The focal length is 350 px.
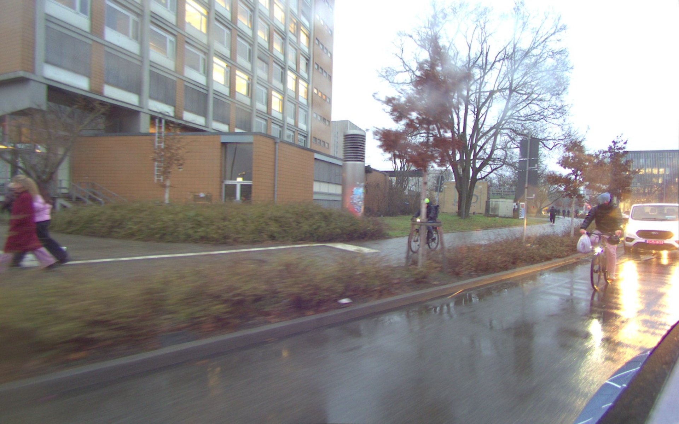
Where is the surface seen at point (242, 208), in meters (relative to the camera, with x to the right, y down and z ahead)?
(-3.27, 0.03, 12.35)

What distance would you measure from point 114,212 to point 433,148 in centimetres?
1111

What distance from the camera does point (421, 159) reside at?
23.4 ft

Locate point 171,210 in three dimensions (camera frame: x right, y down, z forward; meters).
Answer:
(-5.85, 0.07, 12.58)

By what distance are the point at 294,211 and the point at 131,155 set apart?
14.9 metres

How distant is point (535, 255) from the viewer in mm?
10299

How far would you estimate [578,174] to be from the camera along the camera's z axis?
15.3 meters

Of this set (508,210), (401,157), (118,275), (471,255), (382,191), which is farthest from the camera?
(508,210)

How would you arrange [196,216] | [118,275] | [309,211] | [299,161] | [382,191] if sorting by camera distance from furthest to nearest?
[382,191], [299,161], [309,211], [196,216], [118,275]

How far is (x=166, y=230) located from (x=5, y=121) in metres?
14.0

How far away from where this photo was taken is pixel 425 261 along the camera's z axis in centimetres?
695

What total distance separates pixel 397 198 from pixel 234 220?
26.1m

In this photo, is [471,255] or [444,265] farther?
[471,255]

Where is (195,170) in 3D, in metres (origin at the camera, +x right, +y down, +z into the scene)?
(-8.24, -2.15, 20.65)

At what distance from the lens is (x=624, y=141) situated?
2322 centimetres

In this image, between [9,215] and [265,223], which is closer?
[9,215]

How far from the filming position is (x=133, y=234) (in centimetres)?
1208

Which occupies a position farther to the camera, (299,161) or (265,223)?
(299,161)

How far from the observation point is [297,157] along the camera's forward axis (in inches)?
906

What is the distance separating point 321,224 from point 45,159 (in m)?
16.5

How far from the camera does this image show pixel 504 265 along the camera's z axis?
8.81 m

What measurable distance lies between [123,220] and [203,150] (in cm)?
905

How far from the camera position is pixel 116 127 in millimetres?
26420
